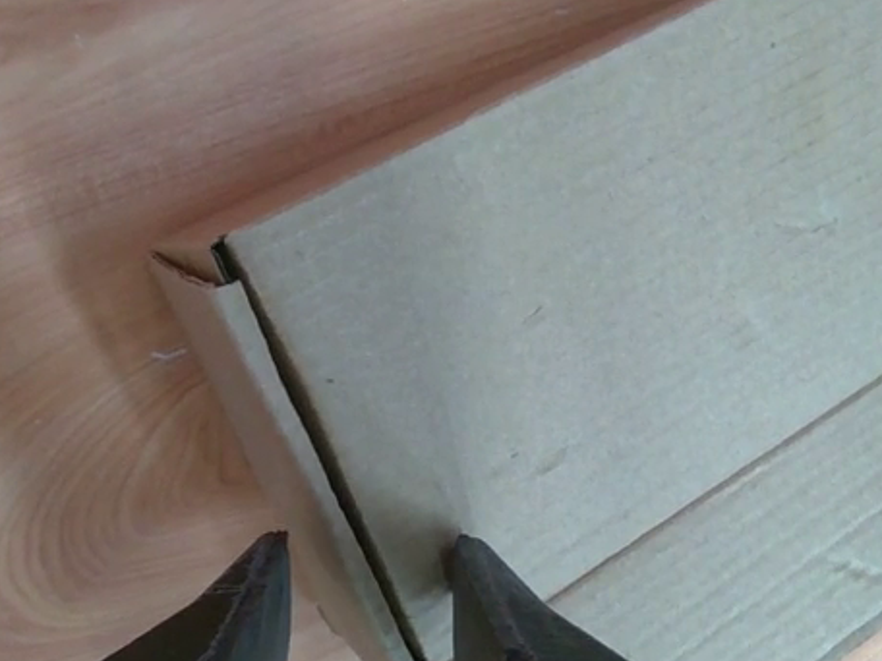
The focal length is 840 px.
Q: The box seen at 558,325 - right of the hand or not?
(1) Yes
(2) No
A: (1)
Q: Measured only along the gripper's pointing direction, how far away from the fingertips is the box seen at 558,325?
(1) 1.0 inches
(2) 2.0 inches
A: (1)
